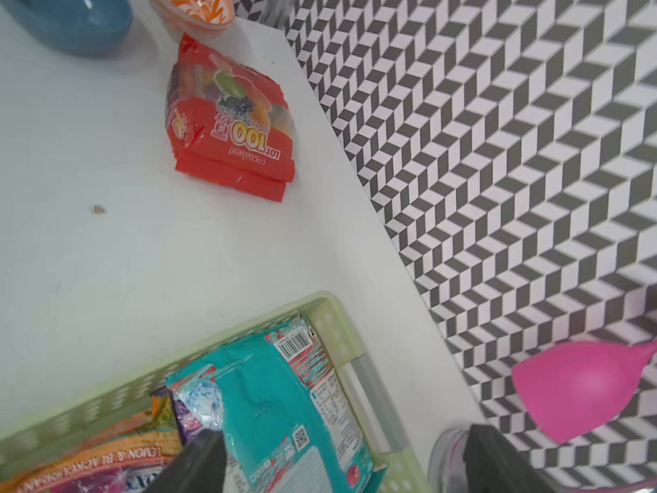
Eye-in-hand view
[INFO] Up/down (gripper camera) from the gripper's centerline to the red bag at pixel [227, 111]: up
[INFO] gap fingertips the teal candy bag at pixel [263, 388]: 17.8cm
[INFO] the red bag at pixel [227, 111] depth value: 36.9cm
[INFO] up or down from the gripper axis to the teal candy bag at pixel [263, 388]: down
